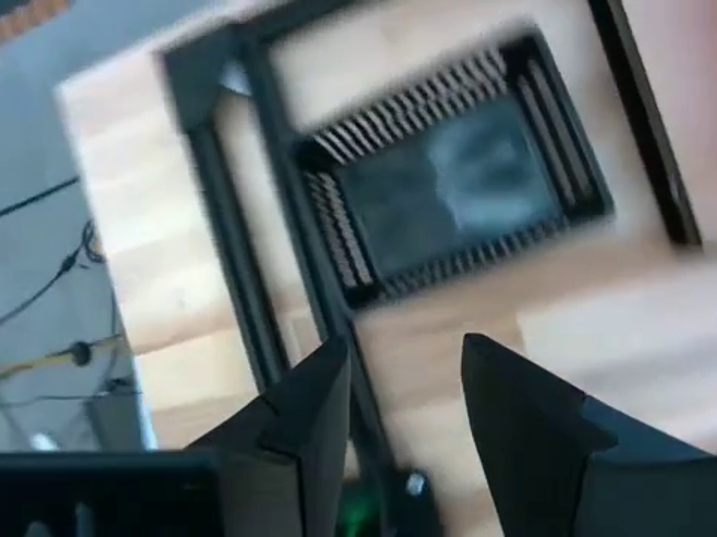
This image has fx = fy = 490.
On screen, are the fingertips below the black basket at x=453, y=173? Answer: Yes.
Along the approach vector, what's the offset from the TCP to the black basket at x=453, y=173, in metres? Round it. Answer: Around 0.22 metres forward.
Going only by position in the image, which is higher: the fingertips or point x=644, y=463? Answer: In the image, the fingertips appear higher than point x=644, y=463.
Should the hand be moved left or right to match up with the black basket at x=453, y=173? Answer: Should be right.
